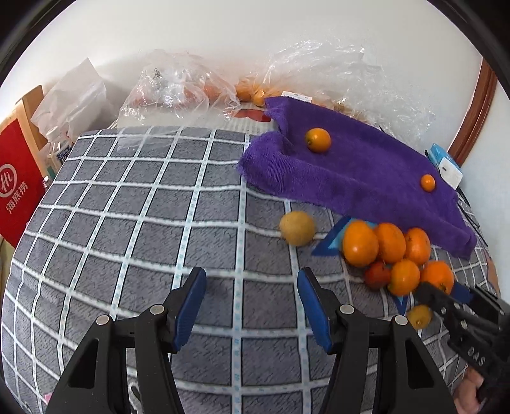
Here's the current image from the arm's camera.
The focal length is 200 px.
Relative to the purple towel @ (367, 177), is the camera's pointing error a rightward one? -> no
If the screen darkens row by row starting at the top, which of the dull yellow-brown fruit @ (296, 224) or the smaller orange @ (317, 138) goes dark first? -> the smaller orange
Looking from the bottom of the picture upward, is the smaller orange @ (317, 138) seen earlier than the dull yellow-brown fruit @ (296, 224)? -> no
